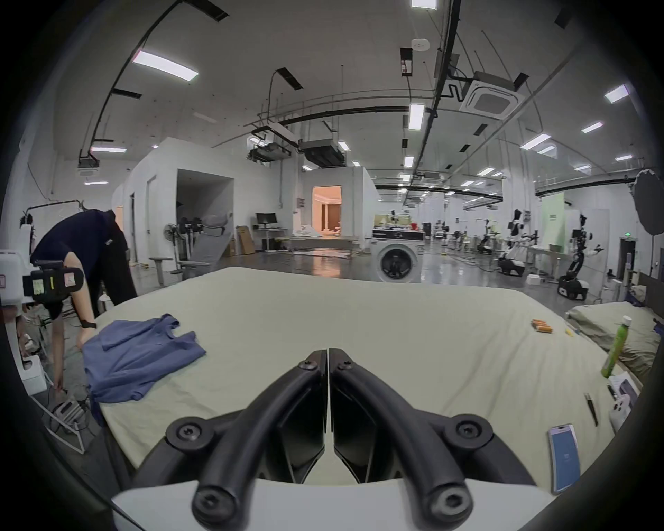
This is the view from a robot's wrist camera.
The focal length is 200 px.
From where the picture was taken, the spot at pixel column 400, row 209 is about 794.2 centimeters away.
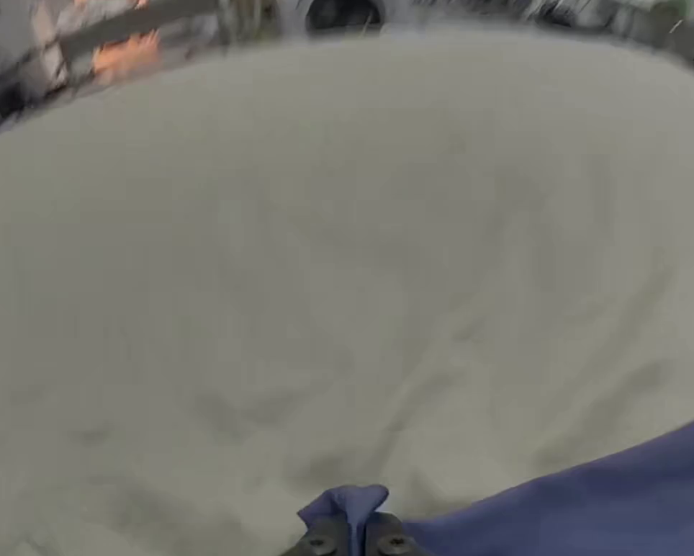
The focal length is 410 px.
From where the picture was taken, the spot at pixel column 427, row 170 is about 29.4 centimeters away.
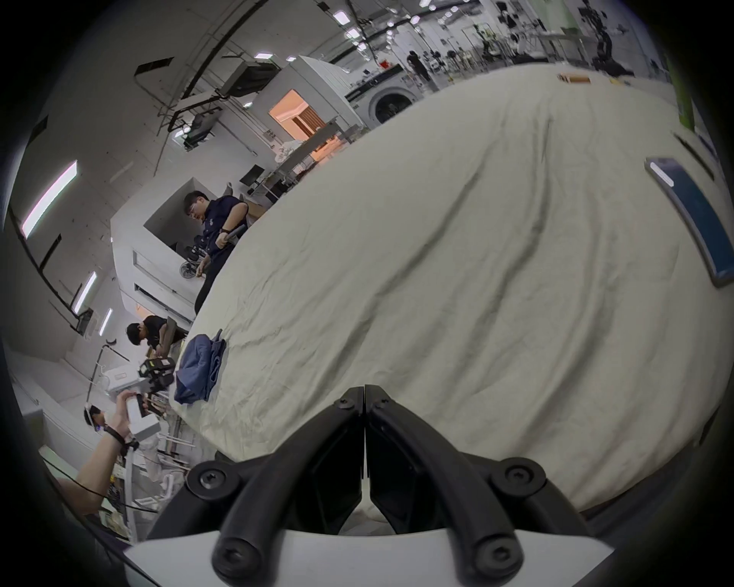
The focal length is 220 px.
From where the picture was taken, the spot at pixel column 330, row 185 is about 56.7 centimeters away.
